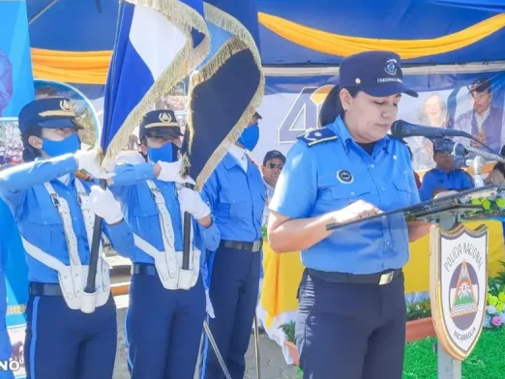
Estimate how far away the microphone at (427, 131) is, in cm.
178.5
